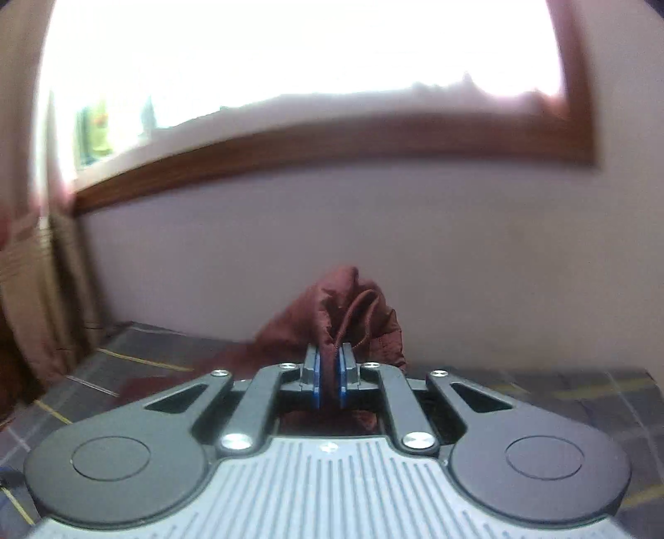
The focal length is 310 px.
### Which is the far one, the point at (174, 110) or the point at (266, 184)?
The point at (174, 110).

### Say the depth of the point at (529, 318). Report lengths in cm.
40cm.

### Compare the depth of the point at (270, 71) and the point at (496, 50). Which is farther?
The point at (270, 71).

